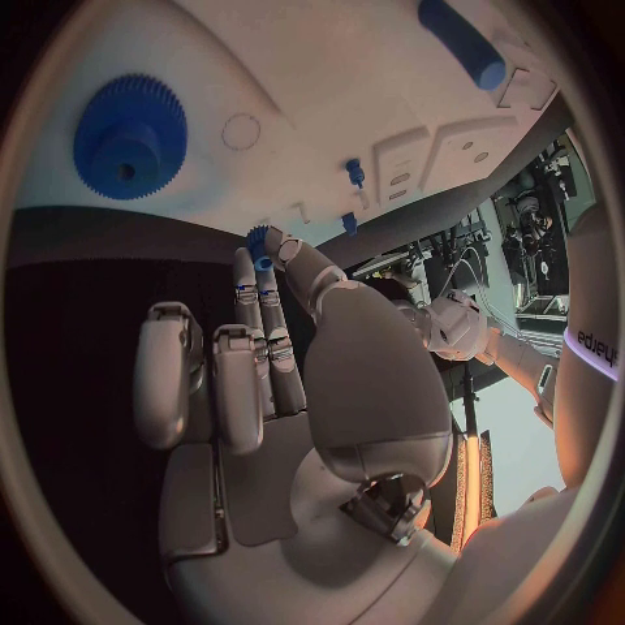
Input: Depth reading at pixel (452, 255)?
Output: 63.9 cm
Input: how far away is pixel (207, 162) from the camera in this shot
Output: 8.9 cm
Input: Range to pixel (173, 203)?
Output: 10.7 cm
Input: What's the camera's distance to pixel (304, 117)?
Output: 8.3 cm
